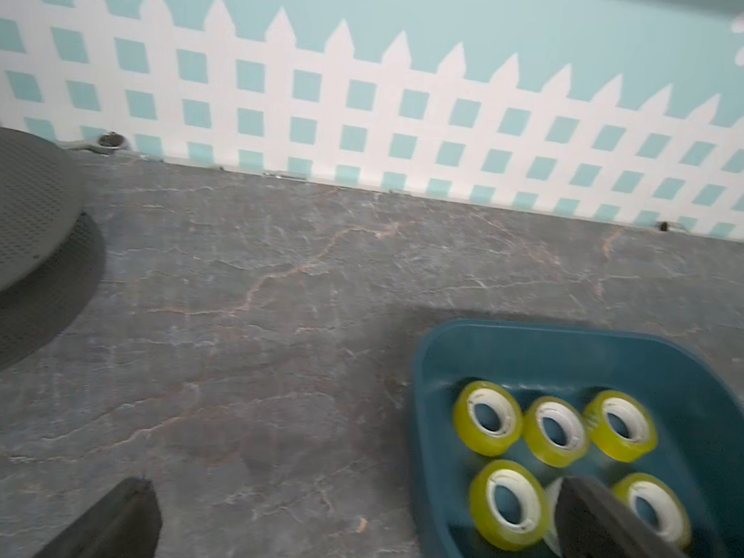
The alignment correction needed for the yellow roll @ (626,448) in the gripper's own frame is 8 inches to the right and 7 inches down.
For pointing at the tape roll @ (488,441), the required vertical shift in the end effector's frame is down.
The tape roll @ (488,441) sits 10 inches from the gripper's fingertips.
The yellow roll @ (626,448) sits 13 inches from the gripper's fingertips.
